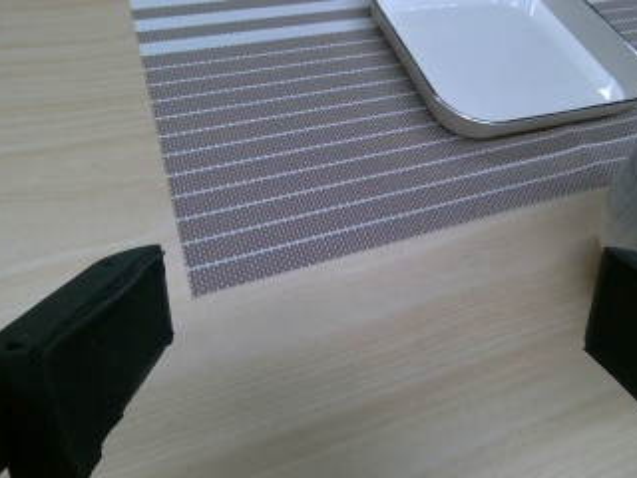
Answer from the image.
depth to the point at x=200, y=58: 250 mm
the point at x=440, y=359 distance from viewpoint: 172 mm
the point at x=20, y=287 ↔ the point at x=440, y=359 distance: 169 mm
